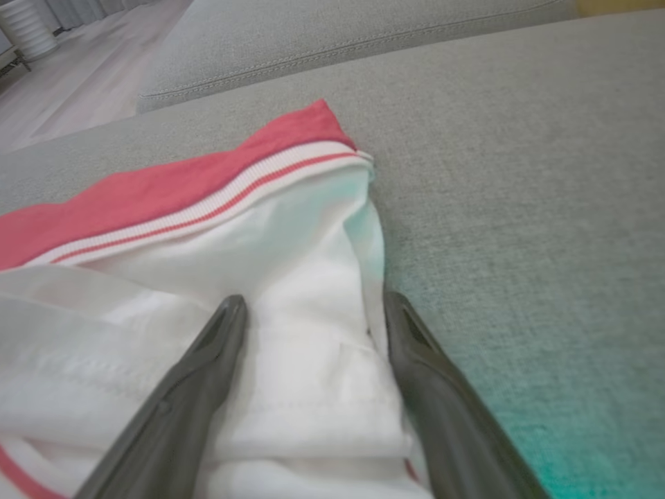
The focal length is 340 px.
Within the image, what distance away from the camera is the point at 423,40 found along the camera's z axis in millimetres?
390

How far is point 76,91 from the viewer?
64.97 inches

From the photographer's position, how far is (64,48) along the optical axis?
2460 mm

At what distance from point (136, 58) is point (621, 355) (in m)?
2.28

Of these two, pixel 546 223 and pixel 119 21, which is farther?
pixel 119 21

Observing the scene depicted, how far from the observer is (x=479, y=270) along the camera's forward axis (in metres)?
0.10

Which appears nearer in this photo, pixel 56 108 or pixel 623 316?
pixel 623 316

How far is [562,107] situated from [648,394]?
0.12m

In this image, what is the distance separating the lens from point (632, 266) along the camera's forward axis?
97 mm

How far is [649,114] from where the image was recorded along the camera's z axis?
0.14 meters

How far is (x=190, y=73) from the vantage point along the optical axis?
1.350 feet

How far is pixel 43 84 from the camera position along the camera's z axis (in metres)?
1.87

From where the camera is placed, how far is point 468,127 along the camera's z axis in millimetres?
152

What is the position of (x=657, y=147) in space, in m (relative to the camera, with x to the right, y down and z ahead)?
(0.116, -0.036, 0.128)

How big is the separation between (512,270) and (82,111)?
1828 mm

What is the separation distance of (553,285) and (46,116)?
2.05 m

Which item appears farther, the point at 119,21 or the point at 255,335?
the point at 119,21

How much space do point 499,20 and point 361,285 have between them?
418mm

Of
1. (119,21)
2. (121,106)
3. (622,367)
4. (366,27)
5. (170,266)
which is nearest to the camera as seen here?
(622,367)

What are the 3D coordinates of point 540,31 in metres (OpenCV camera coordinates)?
(0.125, -0.131, 0.220)

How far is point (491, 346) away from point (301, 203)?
66 millimetres

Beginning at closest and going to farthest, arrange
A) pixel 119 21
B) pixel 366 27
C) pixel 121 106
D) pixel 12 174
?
pixel 12 174 < pixel 366 27 < pixel 121 106 < pixel 119 21

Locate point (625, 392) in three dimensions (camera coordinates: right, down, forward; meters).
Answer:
(0.066, 0.032, 0.077)
